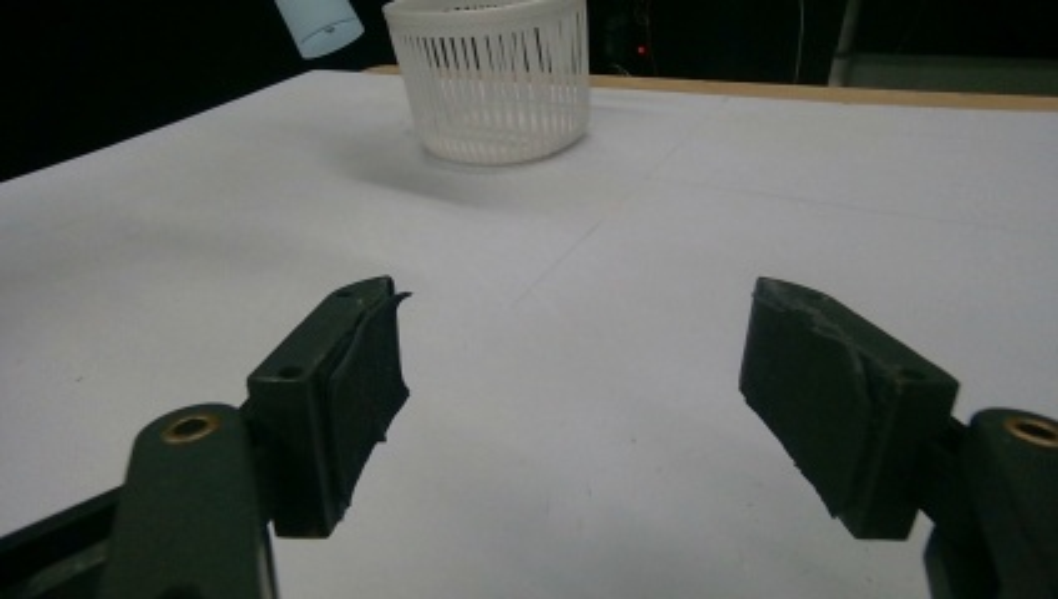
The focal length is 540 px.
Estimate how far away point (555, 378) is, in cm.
19.5
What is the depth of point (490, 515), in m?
0.155
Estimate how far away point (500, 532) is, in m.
0.151
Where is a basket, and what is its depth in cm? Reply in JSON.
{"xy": [492, 76], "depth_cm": 31.1}
